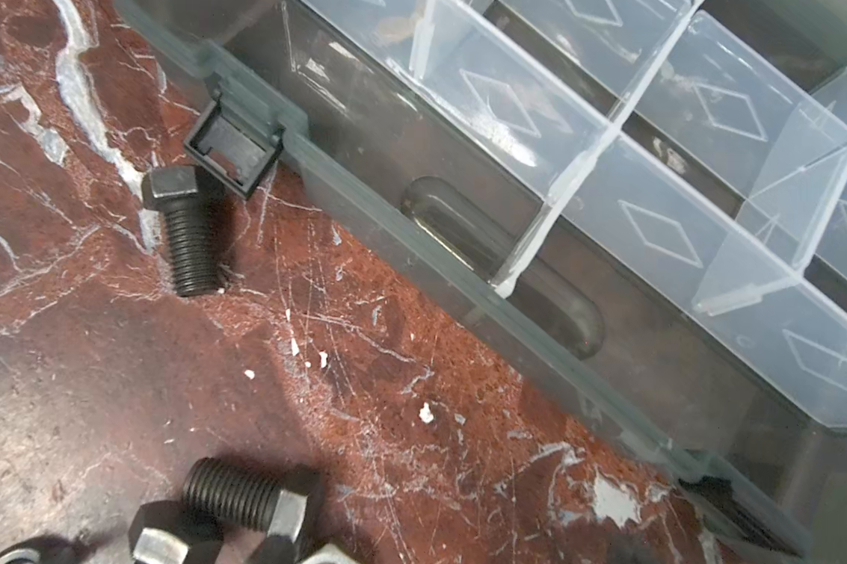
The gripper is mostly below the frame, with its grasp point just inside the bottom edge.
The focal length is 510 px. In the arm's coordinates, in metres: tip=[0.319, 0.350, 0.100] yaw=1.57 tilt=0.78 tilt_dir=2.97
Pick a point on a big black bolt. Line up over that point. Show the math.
Big black bolt: at (180, 190)
Spot straight below the gripper: (395, 503)
Error right in the picture ≈ -0.076 m
Error up in the picture ≈ 0.095 m
Picture right, in the arm's axes = (cos(yaw), sin(yaw)) = (cos(1.57), sin(1.57)) = (0.001, 1.000)
Picture up, in the arm's axes = (-sin(yaw), cos(yaw)) = (-1.000, 0.001)
Move = error right · picture right + error up · picture up = -0.076 · (0.001, 1.000) + 0.095 · (-1.000, 0.001) = (-0.095, -0.076) m
Target = tip + move = (0.319, 0.350) + (-0.095, -0.076) = (0.224, 0.274) m
Length of the move = √((-0.095)² + (-0.076)²) = 0.122 m
Lined up before the move (within 0.02 m)? 0.122 ≥ 0.02, so no
